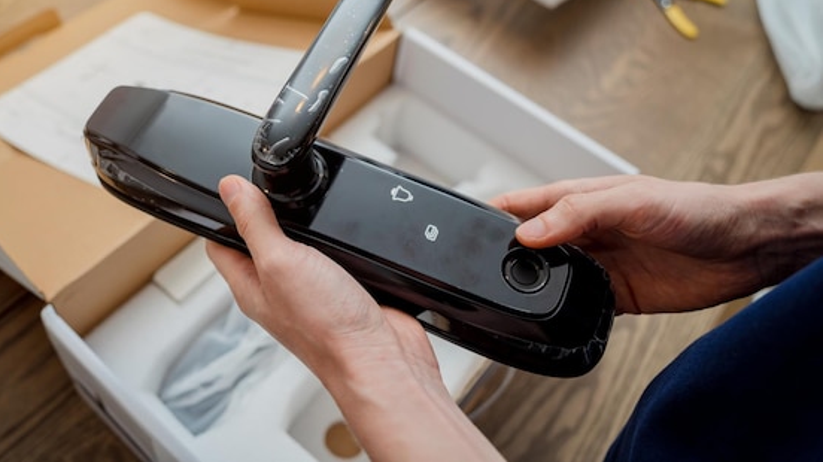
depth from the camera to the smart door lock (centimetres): 60.5
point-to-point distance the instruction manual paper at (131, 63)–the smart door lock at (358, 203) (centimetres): 31.7
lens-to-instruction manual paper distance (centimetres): 83.2
